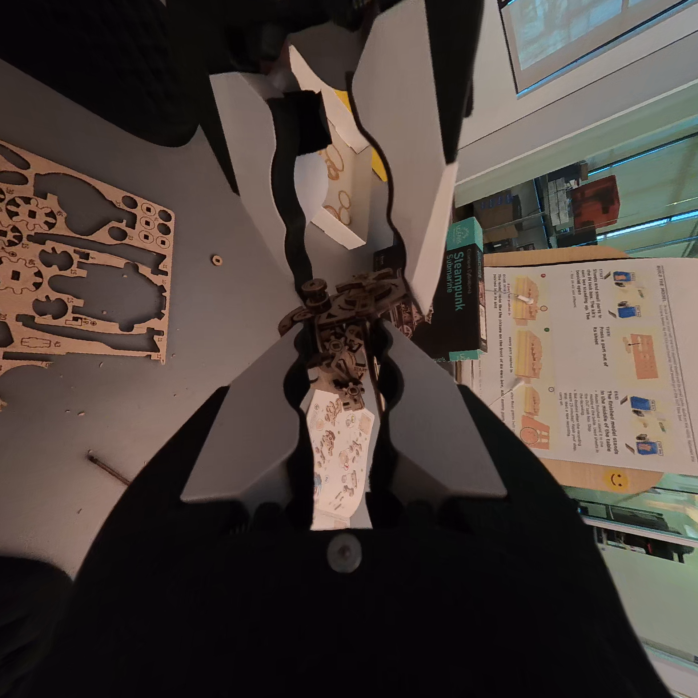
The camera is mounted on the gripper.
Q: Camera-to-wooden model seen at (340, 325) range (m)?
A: 0.14 meters
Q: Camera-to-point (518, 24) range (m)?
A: 2.21 meters
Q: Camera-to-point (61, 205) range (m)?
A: 0.20 meters
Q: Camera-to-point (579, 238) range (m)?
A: 3.23 meters
